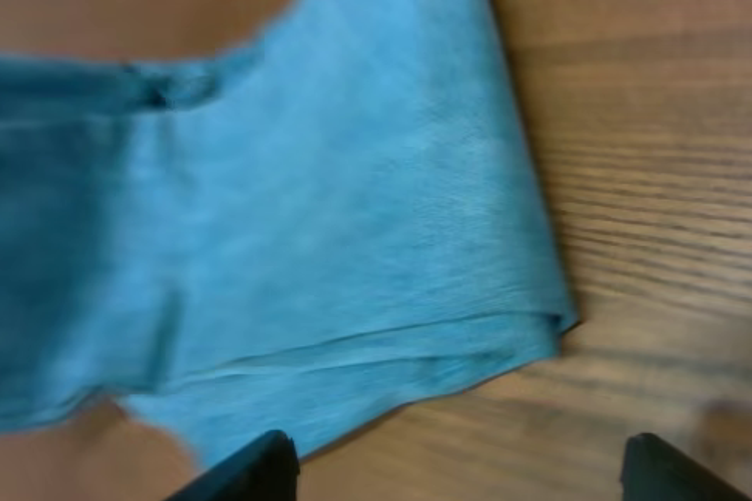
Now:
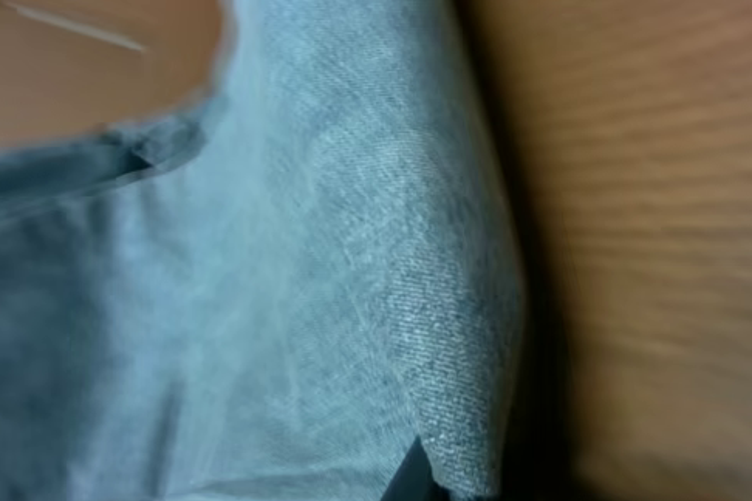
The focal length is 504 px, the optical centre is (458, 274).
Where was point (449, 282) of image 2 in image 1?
[524, 255]
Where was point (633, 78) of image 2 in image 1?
[633, 164]
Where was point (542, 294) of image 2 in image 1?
[564, 271]
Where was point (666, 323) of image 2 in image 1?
[633, 293]
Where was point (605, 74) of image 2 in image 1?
[617, 157]
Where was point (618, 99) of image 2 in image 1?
[622, 173]
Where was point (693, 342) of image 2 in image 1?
[645, 303]
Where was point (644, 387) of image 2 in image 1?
[617, 324]
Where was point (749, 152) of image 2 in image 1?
[685, 217]
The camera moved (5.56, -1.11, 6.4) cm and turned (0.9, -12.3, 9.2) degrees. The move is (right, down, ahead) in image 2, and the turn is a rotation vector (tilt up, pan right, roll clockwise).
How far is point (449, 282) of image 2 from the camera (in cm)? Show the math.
In image 1: (524, 255)
Lens distortion: small
Corrected for the turn = (524, 255) rotated by (-0.9, 12.3, -9.2) degrees = (635, 242)
Disparity in x = 635 - 449 = 186 px
Pixels from centre = 635 - 458 = 177 px
Depth = (focal length * move right - pixels from centre * move ahead) / disparity = (504 * 5.56 - 177 * 6.4) / 186 = (2802.24 - 1132.8) / 186 = 1669.44 / 186 = 9.0 cm
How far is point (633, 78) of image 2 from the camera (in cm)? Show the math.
In image 1: (633, 164)
Lens distortion: small
Corrected for the turn = (633, 164) rotated by (-0.9, 12.3, -9.2) degrees = (742, 123)
Disparity in x = 742 - 633 = 109 px
Pixels from centre = 742 - 458 = 284 px
Depth = (focal length * move right - pixels from centre * move ahead) / disparity = (504 * 5.56 - 284 * 6.4) / 109 = (2802.24 - 1817.6) / 109 = 984.64 / 109 = 9.0 cm
